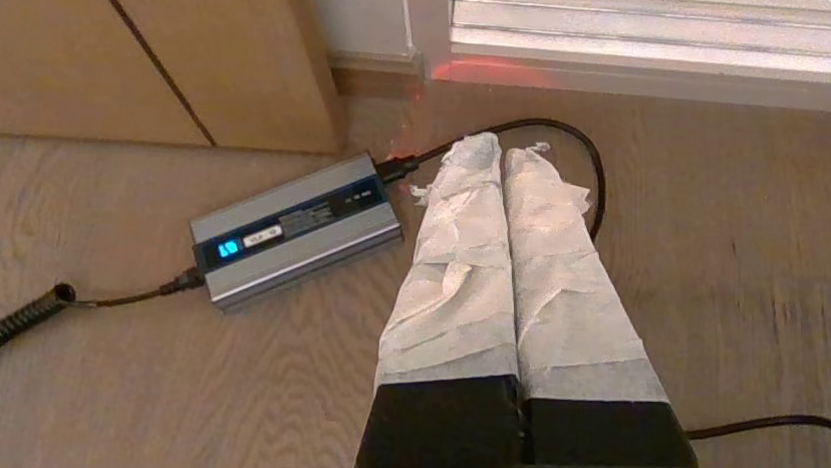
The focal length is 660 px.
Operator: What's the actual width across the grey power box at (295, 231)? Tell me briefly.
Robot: 0.107 m or so.
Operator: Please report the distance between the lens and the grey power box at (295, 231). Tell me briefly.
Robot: About 0.727 m.
